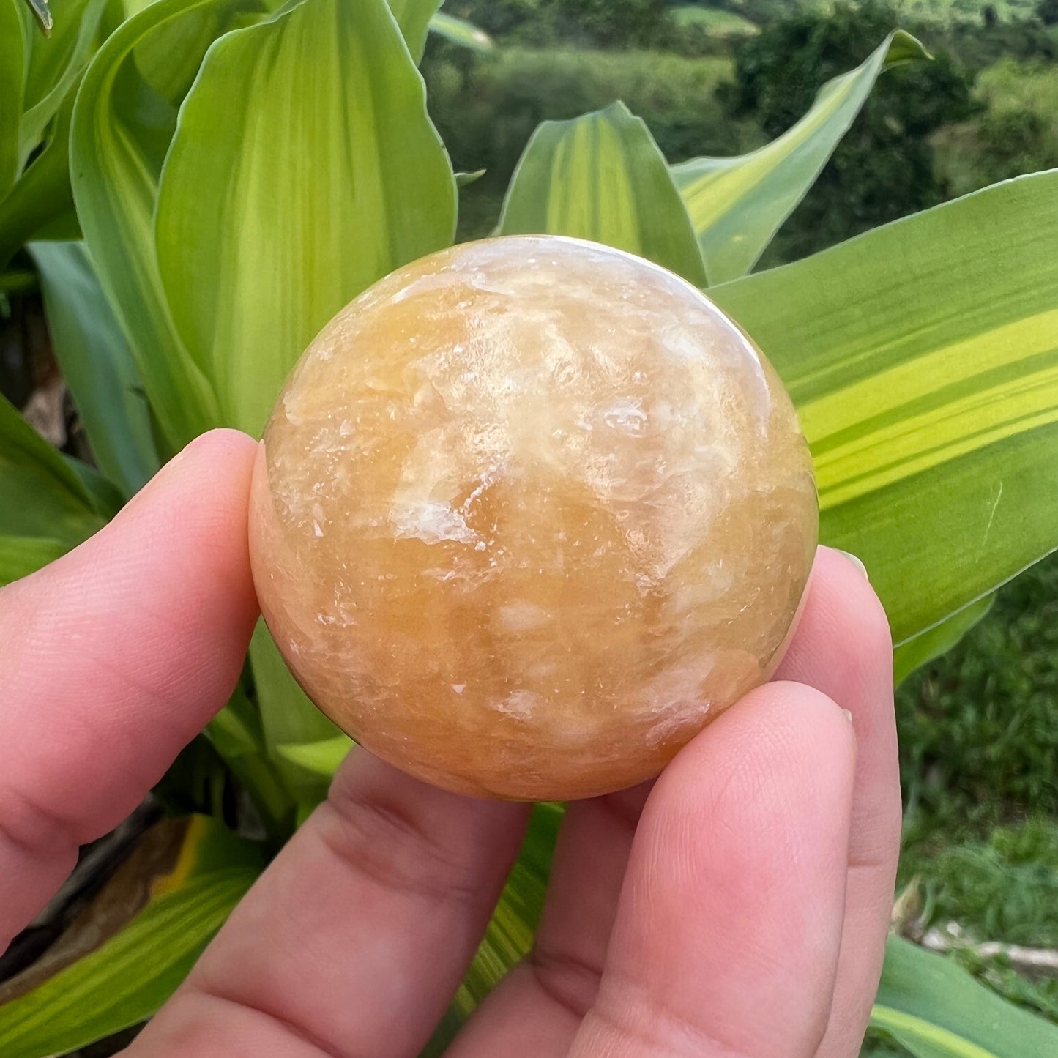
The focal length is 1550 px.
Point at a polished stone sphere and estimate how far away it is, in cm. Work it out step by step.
Location: (529, 520)
Edge pixels: (304, 684), (758, 351)
Span in pixels = sqrt((758 - 304)**2 + (684 - 351)**2) = 563 px
Physical span ~ 4.8 cm
Distance = focal length * physical span / span in pixels = 1550 * 4.8 / 563 = 13.2 cm
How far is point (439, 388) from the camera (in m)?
0.131
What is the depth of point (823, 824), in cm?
13.4
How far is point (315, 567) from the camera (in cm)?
13.3
